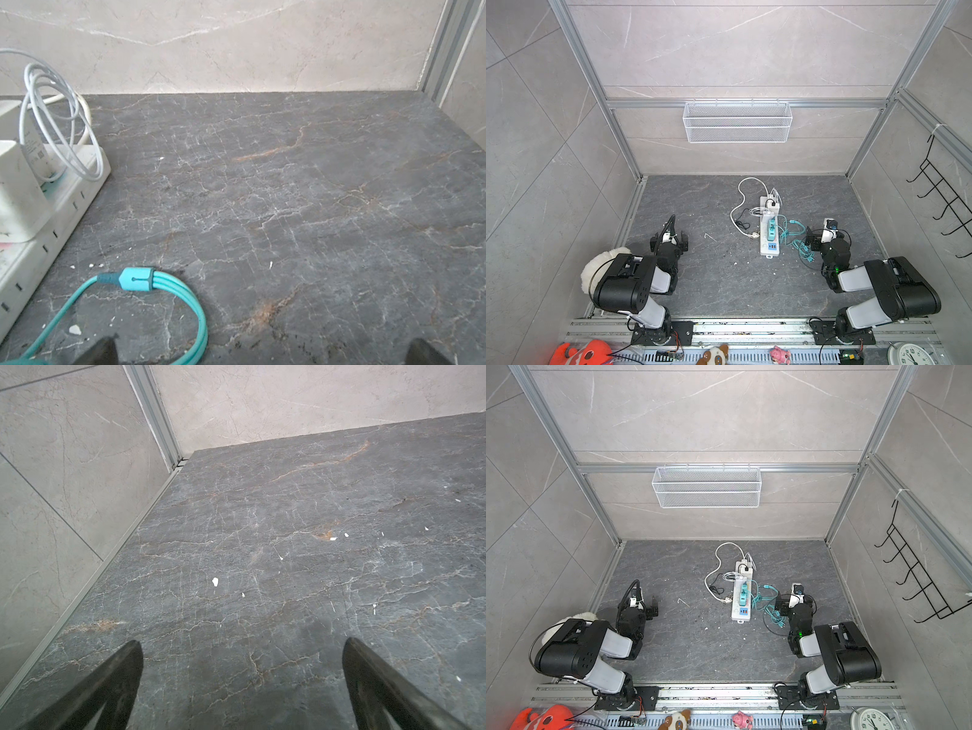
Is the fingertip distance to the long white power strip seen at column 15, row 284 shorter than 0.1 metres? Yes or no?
no
